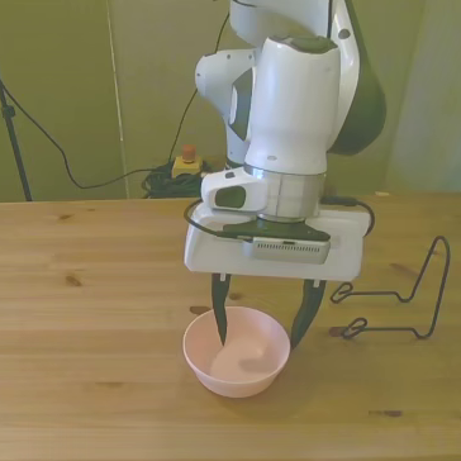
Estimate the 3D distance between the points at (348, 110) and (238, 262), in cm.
20.9
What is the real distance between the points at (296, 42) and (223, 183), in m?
0.154
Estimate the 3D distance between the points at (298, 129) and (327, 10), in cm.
24.0
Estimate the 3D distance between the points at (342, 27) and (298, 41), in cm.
17.4
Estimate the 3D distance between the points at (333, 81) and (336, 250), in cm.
18.0
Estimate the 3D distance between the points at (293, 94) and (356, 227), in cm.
16.5
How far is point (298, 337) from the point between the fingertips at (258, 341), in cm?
4.7
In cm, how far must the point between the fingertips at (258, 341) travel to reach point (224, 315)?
6.1
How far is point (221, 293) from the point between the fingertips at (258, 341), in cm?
8.7
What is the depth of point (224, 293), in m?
0.576
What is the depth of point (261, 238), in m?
0.548
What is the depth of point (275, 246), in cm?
54.9
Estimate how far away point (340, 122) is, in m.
0.561
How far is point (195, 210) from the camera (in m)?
0.552
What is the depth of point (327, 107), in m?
0.480
